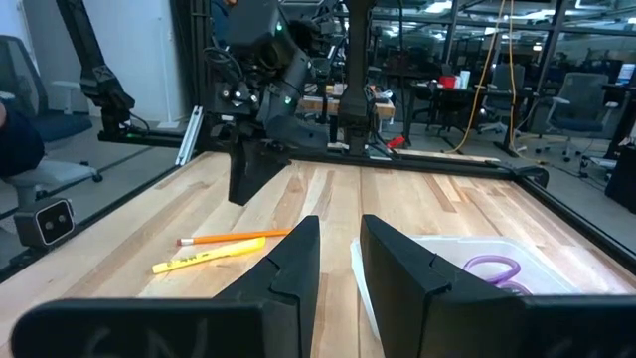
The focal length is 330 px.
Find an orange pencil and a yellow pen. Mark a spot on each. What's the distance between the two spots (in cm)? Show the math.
Orange pencil: at (209, 239), depth: about 42.4 cm
Yellow pen: at (245, 247), depth: about 41.0 cm
Offset in the image plane: about 5.2 cm
Depth offset = 42.4 - 41.0 = 1.4 cm
Straight-line distance = sqrt(offset in the image plane^2 + depth offset^2) = sqrt(5.2^2 + 1.4^2) = 5.4 cm
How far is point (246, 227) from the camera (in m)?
0.466
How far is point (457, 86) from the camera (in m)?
3.513
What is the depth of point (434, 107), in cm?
366.6
